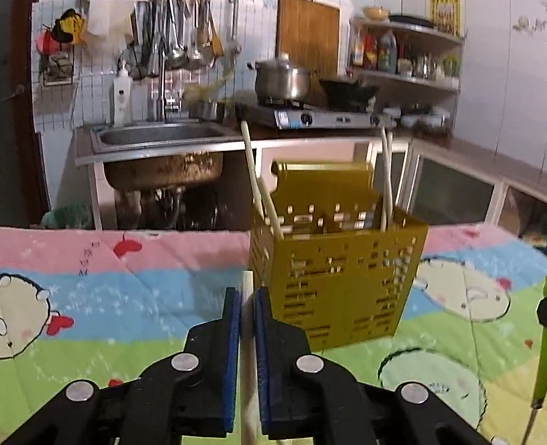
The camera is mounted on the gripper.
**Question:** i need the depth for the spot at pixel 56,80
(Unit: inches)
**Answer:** approximately 39.7 inches

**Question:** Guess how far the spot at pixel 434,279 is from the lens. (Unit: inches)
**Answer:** approximately 16.7 inches

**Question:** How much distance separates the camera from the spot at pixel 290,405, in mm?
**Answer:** approximately 66 millimetres

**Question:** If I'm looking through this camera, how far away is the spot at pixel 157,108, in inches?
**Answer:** approximately 53.9 inches

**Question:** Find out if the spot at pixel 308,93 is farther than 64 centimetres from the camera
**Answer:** yep

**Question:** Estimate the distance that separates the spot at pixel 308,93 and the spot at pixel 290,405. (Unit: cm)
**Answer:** approximately 147.0 centimetres

